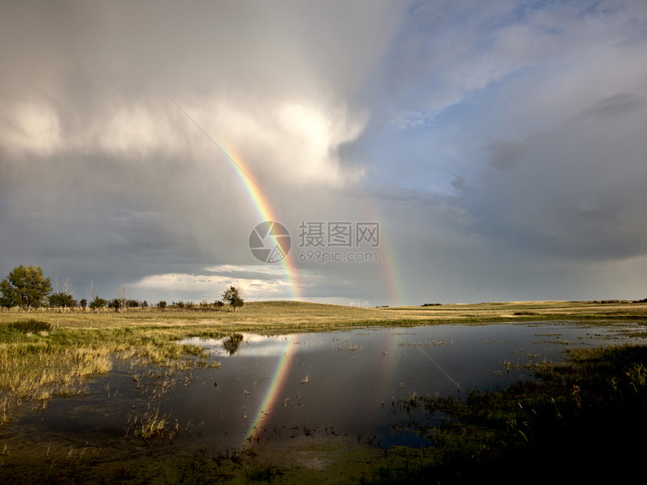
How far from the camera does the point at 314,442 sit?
12.0m

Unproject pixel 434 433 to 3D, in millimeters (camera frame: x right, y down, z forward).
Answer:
(3757, 6511, 12511)

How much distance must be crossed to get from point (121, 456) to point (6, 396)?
9.58m

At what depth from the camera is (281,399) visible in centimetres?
1733

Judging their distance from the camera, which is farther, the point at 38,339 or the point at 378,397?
the point at 38,339

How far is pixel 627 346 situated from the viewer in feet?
92.2

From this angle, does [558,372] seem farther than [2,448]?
Yes

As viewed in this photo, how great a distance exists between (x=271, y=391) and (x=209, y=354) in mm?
14463

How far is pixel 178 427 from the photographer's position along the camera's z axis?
13.0m

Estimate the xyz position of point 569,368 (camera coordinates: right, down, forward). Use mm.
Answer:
(14963, 7672, 22635)

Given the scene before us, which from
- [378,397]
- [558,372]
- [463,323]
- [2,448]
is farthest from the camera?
[463,323]

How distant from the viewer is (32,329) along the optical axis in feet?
115

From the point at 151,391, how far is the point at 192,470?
1029 cm

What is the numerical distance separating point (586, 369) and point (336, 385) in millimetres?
14620

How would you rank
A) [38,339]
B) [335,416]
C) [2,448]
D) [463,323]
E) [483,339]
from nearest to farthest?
[2,448] < [335,416] < [38,339] < [483,339] < [463,323]

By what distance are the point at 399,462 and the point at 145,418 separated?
982cm

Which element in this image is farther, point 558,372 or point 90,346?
point 90,346

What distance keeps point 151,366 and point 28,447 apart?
14880 mm

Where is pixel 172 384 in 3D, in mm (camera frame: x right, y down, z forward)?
(-8360, 7847, 19927)

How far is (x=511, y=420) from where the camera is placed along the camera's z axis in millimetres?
12629

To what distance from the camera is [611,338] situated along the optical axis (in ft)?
130

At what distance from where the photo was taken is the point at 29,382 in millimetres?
18156

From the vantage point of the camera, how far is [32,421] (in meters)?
13.2
